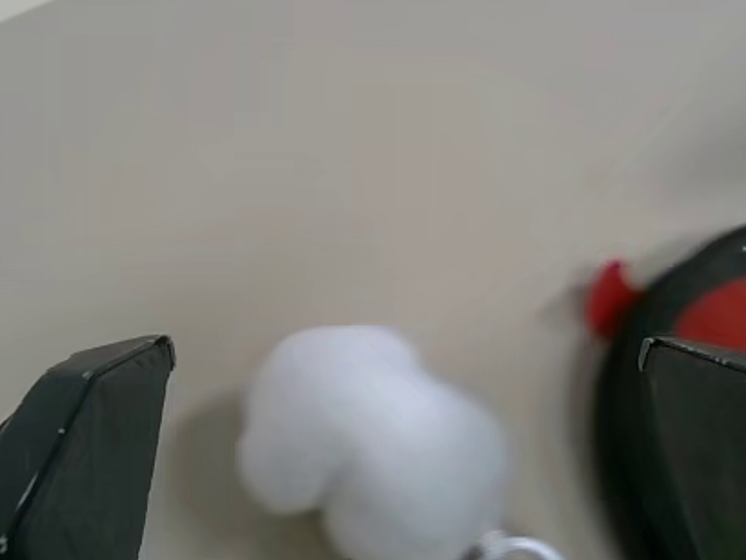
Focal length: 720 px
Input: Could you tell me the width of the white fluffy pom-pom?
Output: 0.044 m.
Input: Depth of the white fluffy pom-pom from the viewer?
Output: 0.159 m.
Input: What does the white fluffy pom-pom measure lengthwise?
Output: 0.067 m.
